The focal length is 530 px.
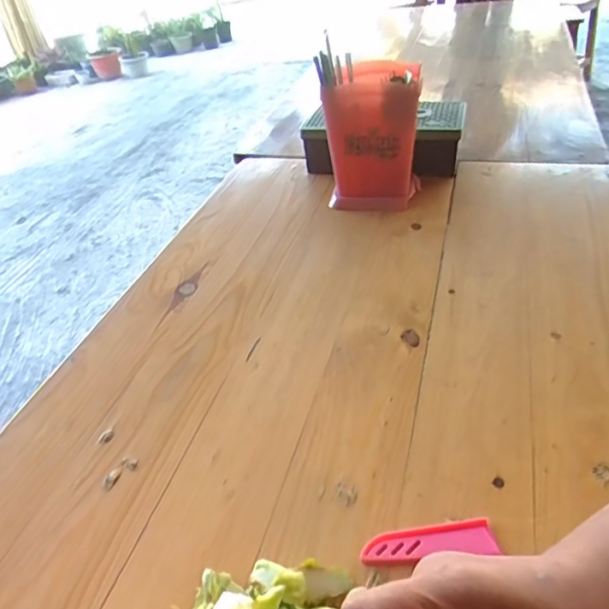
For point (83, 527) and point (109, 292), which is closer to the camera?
point (83, 527)

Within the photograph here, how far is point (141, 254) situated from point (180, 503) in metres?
1.957

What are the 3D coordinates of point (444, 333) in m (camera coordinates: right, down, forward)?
(0.137, 0.028, 0.519)

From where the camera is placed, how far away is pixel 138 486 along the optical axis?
0.422 m

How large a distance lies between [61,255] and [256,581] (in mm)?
2347

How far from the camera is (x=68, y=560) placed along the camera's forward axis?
0.378m

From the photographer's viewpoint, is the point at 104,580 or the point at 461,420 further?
the point at 461,420

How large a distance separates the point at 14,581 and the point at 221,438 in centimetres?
17.3

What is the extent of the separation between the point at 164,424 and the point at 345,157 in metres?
0.416

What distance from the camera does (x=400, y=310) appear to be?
55.4 centimetres

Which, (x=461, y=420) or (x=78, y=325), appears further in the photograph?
(x=78, y=325)

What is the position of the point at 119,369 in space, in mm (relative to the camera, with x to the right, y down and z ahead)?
(-185, 66, 531)

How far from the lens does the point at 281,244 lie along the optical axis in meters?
0.670

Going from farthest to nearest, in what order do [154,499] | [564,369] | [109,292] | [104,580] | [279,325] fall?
[109,292] → [279,325] → [564,369] → [154,499] → [104,580]

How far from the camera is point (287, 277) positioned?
61.6 centimetres

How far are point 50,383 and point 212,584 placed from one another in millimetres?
276

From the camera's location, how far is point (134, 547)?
38.3cm

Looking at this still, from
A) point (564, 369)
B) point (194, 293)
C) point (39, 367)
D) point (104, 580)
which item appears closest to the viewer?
point (104, 580)

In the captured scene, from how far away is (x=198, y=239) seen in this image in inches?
28.07

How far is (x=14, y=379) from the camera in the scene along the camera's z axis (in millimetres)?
1701

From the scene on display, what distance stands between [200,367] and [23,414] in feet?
0.543

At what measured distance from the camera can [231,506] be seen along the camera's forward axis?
1.306 ft

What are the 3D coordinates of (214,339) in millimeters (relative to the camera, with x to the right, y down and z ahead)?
(-94, 36, 555)
